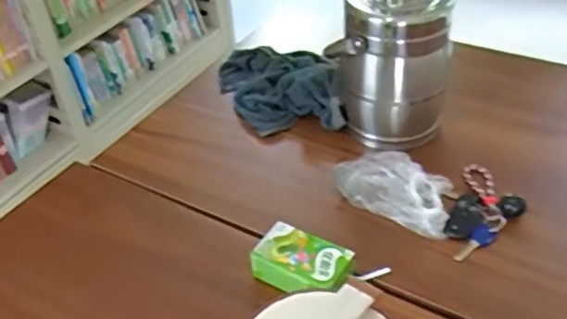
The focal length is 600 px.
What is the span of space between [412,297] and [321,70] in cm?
41.8

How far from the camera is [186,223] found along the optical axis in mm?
844

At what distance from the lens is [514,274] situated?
721mm

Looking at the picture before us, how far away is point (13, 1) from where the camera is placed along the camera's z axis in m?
1.701

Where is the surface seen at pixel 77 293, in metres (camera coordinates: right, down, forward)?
(-0.257, 0.167, 0.746)

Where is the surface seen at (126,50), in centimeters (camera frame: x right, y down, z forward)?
(-57.2, -39.6, 218.0)

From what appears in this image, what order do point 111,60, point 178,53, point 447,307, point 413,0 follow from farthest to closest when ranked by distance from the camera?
point 178,53 → point 111,60 → point 413,0 → point 447,307

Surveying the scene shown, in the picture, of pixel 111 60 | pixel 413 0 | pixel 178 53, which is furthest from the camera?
pixel 178 53

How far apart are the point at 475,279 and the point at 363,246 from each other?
0.468ft

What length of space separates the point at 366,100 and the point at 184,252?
34.1 cm

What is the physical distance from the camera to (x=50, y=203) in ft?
2.789

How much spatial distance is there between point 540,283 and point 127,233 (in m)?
0.535

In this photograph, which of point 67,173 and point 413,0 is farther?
point 67,173

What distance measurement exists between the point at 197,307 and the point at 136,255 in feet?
0.412

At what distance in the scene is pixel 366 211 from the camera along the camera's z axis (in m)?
0.789

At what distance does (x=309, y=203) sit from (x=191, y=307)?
231 millimetres

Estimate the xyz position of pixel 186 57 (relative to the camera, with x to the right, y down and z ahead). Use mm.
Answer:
(-394, -416, 2432)

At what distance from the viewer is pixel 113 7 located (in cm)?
205.9

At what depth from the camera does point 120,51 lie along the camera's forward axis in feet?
7.079

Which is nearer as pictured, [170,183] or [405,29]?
[405,29]

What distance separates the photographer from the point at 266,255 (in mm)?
704

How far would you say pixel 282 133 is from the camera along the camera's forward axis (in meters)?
0.948

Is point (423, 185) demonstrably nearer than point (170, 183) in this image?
Yes
